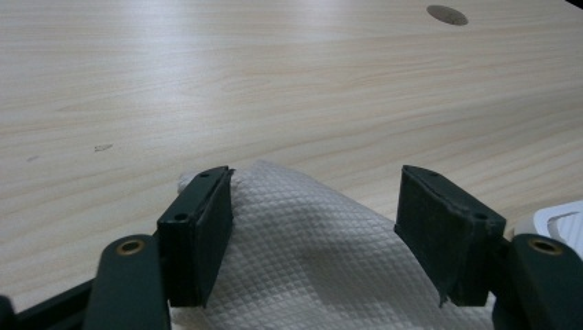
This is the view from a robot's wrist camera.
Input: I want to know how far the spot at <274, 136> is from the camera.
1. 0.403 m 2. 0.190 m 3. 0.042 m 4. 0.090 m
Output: 2. 0.190 m
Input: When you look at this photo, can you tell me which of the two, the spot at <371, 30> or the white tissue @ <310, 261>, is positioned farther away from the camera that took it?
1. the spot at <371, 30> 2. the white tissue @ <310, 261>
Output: 1. the spot at <371, 30>
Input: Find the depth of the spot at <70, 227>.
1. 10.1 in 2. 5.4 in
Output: 2. 5.4 in
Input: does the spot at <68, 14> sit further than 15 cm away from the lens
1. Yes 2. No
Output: 1. Yes
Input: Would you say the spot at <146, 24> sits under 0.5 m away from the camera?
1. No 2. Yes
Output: 2. Yes
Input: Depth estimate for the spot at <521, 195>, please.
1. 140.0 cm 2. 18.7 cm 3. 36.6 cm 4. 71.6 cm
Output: 2. 18.7 cm
